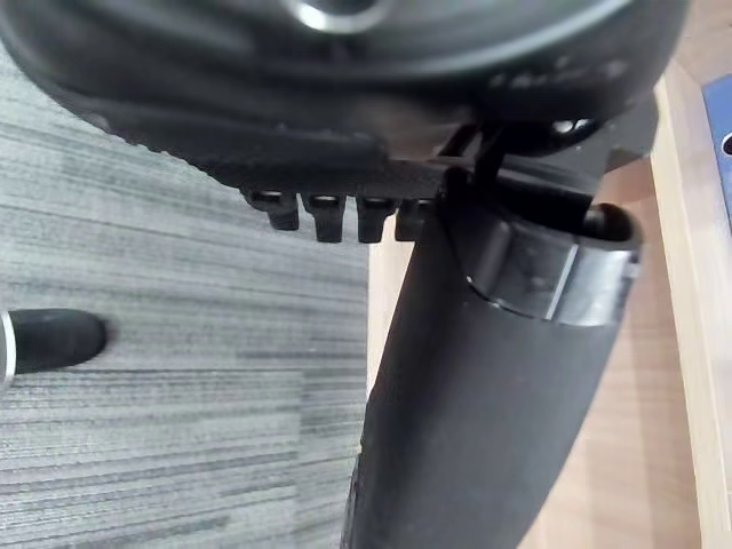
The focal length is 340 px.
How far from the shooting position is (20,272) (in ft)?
1.281

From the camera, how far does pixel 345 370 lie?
0.591m

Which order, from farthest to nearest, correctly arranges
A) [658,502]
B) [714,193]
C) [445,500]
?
[658,502] > [714,193] > [445,500]

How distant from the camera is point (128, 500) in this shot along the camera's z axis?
16.29 inches

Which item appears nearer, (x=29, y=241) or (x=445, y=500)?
(x=445, y=500)

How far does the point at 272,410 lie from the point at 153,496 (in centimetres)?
17.0

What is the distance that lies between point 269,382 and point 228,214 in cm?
26.5

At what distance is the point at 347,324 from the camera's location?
1.986 ft

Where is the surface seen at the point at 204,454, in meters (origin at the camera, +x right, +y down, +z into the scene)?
(-0.236, 0.220, 0.463)

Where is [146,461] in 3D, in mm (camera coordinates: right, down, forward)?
(-291, 213, 429)

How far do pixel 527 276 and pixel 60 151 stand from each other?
1.951 ft

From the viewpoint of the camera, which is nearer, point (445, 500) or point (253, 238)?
point (445, 500)

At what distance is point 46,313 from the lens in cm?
39.2

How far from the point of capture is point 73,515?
385 mm

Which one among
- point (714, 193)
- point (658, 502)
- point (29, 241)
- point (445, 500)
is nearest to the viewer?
point (445, 500)

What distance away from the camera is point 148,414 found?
43.7 cm

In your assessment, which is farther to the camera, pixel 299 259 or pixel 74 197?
pixel 299 259

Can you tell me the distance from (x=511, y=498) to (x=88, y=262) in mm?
540

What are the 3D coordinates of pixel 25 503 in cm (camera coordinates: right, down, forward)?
(-39.0, 23.4, 36.4)

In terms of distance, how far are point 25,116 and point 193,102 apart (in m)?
0.590

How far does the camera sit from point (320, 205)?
123mm

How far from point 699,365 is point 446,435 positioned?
0.289 m

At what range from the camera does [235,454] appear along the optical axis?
48.2 cm
